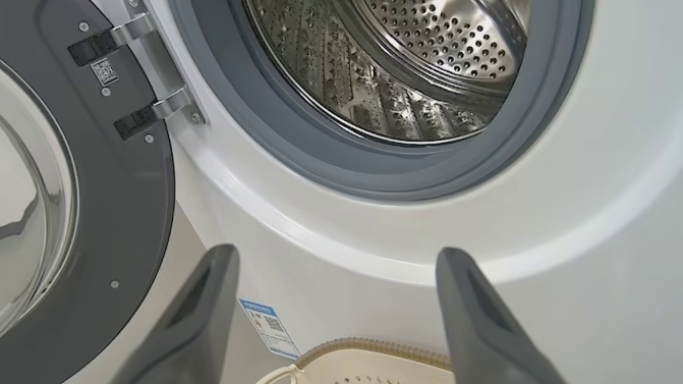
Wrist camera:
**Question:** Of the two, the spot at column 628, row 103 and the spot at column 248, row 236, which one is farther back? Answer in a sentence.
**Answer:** Of the two, the spot at column 628, row 103 and the spot at column 248, row 236, the farther is the spot at column 248, row 236.

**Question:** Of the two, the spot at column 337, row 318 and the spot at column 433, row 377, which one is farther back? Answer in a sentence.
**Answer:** Of the two, the spot at column 337, row 318 and the spot at column 433, row 377, the farther is the spot at column 337, row 318.

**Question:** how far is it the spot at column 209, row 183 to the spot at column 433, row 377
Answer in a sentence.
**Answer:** The actual distance between the spot at column 209, row 183 and the spot at column 433, row 377 is close to 29.7 centimeters.

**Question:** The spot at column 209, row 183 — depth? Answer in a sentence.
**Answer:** The distance from the camera to the spot at column 209, row 183 is 53.0 centimeters.

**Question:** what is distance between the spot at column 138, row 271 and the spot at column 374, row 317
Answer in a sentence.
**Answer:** A string stretched from the spot at column 138, row 271 to the spot at column 374, row 317 would measure 24.1 centimeters.

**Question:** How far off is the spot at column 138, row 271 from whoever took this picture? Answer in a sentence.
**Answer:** The range from the camera to the spot at column 138, row 271 is 49.1 centimeters.

